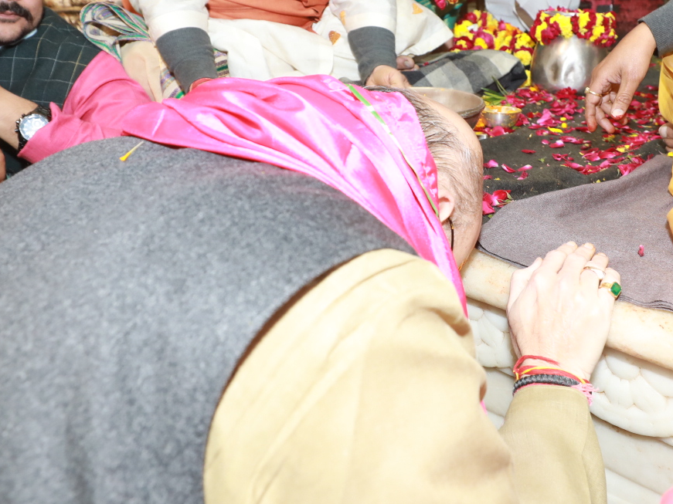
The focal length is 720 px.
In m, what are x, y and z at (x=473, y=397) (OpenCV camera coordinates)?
(0.14, 0.15, 0.74)

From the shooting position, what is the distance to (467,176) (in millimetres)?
1199

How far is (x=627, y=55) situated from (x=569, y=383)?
1.22 metres

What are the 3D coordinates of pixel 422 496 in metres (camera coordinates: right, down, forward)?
(0.08, 0.22, 0.68)

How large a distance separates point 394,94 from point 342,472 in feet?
2.17

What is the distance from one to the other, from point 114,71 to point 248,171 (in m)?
1.72

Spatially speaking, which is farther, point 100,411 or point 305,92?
point 305,92

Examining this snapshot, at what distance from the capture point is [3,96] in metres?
2.20

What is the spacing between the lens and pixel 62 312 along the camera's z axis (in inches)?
29.9

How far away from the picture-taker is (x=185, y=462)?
0.73 m

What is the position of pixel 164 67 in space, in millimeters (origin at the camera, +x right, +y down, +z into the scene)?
(-607, -672, 2649)

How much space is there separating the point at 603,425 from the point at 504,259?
1.38ft

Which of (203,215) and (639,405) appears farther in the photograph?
(639,405)

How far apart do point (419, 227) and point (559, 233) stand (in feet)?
2.46

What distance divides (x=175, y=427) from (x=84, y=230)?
24 centimetres

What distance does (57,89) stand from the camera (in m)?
2.39

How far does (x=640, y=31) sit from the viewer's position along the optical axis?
1976 millimetres

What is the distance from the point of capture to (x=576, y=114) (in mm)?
2918

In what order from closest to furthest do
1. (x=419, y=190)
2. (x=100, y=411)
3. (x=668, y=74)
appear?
(x=100, y=411)
(x=419, y=190)
(x=668, y=74)

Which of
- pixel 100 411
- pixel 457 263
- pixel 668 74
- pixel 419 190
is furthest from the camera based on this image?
pixel 668 74

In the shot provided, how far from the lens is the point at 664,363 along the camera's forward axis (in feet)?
4.39

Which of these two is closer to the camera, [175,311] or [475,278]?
[175,311]

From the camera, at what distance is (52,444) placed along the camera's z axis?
0.73 metres
